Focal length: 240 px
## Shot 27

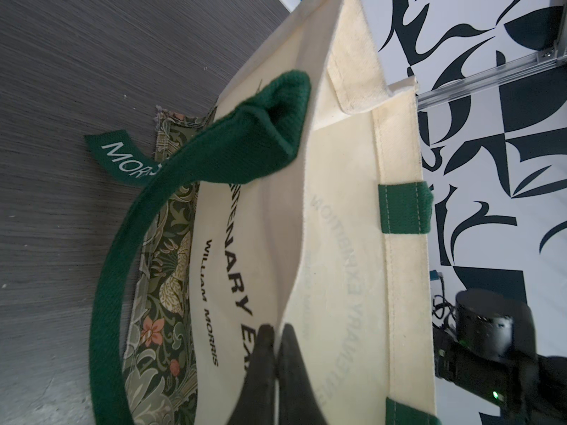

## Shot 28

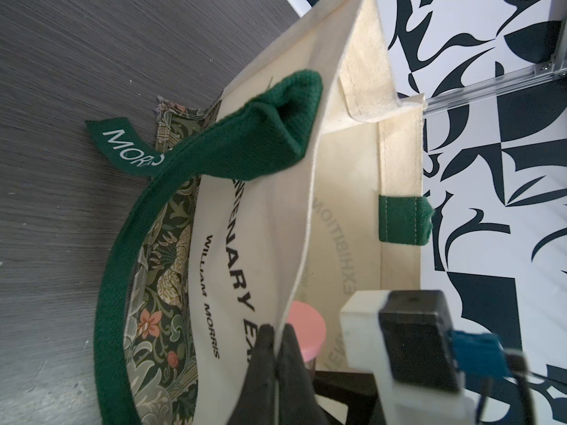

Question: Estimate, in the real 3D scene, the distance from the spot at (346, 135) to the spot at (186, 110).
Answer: 7.4 inches.

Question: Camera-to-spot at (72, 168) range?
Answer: 7.4 inches.

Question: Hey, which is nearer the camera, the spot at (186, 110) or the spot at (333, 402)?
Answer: The spot at (333, 402).

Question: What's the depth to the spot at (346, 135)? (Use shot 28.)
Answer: 8.4 inches.

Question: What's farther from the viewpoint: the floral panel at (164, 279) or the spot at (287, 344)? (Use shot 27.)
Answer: The floral panel at (164, 279).

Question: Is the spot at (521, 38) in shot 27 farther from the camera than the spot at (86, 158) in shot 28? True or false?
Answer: True.

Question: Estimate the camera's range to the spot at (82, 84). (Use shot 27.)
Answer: 7.9 inches.

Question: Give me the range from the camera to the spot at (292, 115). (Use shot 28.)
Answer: 3.3 inches.

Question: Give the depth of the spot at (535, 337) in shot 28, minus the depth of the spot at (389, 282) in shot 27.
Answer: 14.4 inches.

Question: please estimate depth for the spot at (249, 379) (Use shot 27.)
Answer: 2.7 inches.

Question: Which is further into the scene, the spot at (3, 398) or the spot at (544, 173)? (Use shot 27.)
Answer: The spot at (544, 173).

